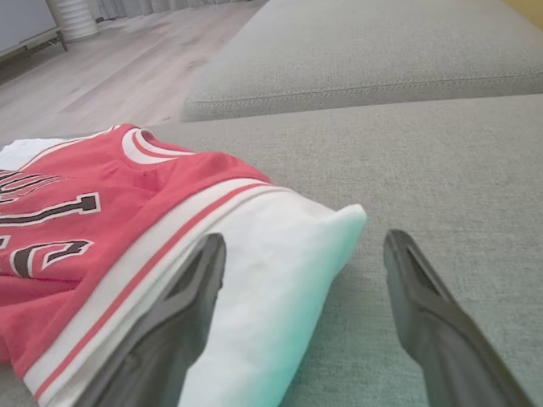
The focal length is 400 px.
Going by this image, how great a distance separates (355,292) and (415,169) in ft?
0.347

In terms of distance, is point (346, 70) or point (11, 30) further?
point (11, 30)

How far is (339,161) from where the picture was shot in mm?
263

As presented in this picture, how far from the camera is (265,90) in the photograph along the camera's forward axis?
54.3 cm

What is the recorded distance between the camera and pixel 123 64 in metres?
2.262

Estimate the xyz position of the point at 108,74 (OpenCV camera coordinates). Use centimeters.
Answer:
(-84.8, -67.3, 213.5)

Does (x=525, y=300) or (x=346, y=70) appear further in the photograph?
(x=346, y=70)

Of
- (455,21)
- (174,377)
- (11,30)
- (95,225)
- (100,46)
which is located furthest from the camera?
(100,46)

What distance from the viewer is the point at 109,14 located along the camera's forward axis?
3.771 metres

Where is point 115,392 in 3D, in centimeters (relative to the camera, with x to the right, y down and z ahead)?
(-2.5, 3.0, 6.4)

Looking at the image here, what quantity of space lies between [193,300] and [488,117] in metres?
0.293

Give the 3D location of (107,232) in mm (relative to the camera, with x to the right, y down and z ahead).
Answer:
(-83, 15, 206)

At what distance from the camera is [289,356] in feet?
0.441

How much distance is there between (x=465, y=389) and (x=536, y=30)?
673mm

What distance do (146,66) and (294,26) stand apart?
5.372ft

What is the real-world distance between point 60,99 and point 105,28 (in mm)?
1853

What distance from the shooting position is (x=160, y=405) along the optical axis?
0.221 feet

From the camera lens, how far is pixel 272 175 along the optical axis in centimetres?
25.8

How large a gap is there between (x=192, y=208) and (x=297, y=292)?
0.057 meters

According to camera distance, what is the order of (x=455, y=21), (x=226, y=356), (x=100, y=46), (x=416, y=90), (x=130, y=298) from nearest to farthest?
(x=226, y=356), (x=130, y=298), (x=416, y=90), (x=455, y=21), (x=100, y=46)

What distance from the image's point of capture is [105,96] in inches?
72.01

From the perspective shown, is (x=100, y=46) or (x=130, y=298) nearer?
(x=130, y=298)

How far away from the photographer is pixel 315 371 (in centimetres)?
14.5
